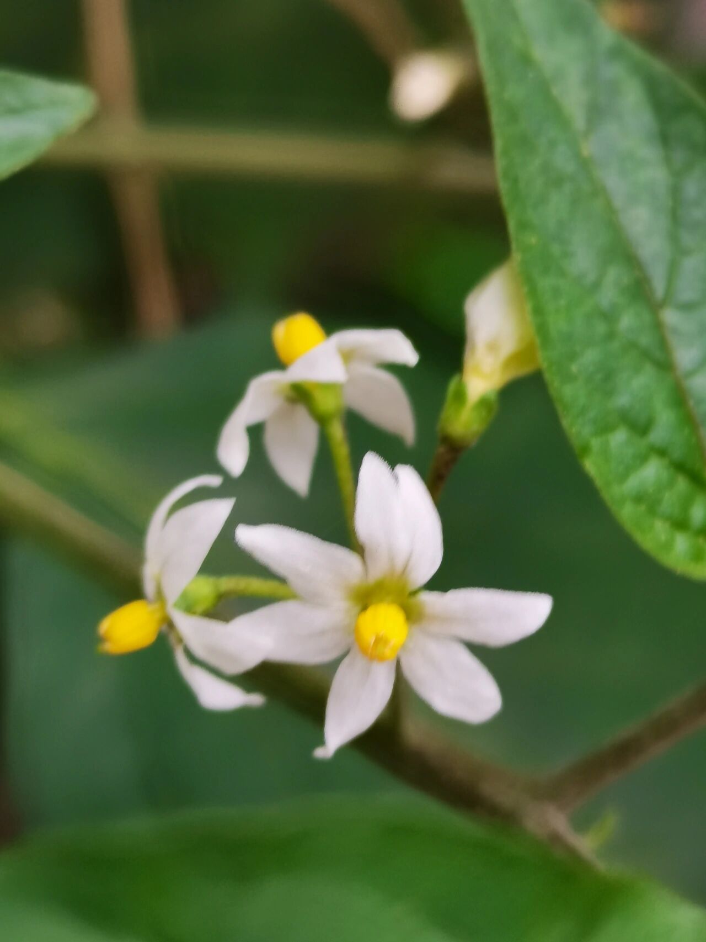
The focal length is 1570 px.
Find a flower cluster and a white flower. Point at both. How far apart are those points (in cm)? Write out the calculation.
Flower cluster: at (325, 573), depth ≈ 4.7 cm
White flower: at (385, 608), depth ≈ 4.7 cm
Gap across the image ≈ 0.2 cm
Depth gap = 4.7 − 4.7 = 0.0 cm
Total distance = √(gap across the image² + depth gap²) = √(0.2² + 0.0²) = 0.2 cm
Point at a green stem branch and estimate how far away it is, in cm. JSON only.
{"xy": [343, 470], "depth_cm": 5.1}
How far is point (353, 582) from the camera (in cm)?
4.8
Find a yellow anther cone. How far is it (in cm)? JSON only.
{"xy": [131, 626], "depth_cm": 4.9}
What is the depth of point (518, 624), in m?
0.045
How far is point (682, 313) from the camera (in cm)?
5.2
